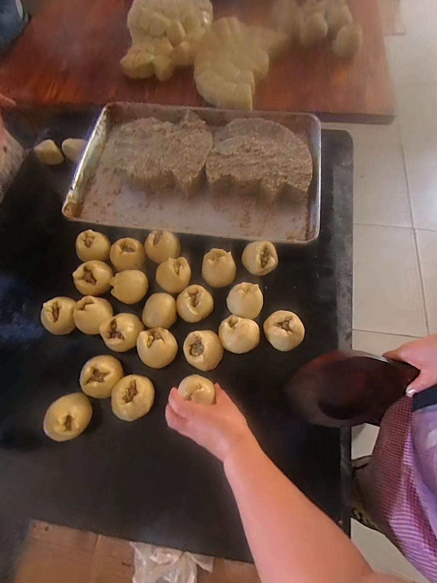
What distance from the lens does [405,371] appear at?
1.485 ft

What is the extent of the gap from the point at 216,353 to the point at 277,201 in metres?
0.396

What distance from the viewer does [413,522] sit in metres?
0.436

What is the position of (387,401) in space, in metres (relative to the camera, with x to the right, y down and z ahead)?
(0.297, 0.192, 0.476)

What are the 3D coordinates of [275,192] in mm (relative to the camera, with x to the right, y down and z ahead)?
(135, -237, 645)

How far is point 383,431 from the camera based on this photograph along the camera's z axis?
60.4cm

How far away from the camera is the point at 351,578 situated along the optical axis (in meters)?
0.242

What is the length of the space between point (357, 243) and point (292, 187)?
3.200 feet

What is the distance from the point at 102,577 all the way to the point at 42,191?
957 mm

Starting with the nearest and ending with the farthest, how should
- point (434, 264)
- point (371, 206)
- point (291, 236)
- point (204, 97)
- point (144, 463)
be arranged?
point (144, 463) < point (291, 236) < point (204, 97) < point (434, 264) < point (371, 206)

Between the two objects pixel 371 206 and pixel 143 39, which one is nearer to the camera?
pixel 143 39

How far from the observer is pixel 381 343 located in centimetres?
125.1

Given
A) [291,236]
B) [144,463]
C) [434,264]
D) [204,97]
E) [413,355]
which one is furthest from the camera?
[434,264]

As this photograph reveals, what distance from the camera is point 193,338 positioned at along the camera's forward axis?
1.688 feet

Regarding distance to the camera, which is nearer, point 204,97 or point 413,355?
point 413,355

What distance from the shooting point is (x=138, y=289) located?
1.864ft

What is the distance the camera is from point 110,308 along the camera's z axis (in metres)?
0.576

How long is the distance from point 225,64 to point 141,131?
0.372 metres

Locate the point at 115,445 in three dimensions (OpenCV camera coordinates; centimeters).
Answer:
(-20.1, 30.2, 53.1)

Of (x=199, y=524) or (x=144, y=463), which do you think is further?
(x=144, y=463)

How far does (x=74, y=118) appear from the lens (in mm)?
846

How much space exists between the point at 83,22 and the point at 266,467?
1481 mm

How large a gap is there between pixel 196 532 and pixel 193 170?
73.5 centimetres
